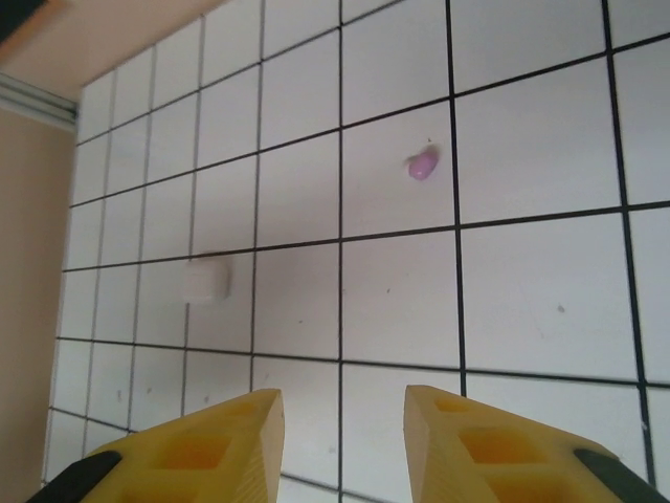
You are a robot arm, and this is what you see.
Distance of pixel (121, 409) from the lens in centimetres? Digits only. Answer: 49.9
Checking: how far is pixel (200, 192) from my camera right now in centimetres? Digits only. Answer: 46.4
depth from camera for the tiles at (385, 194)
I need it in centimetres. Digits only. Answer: 33.2
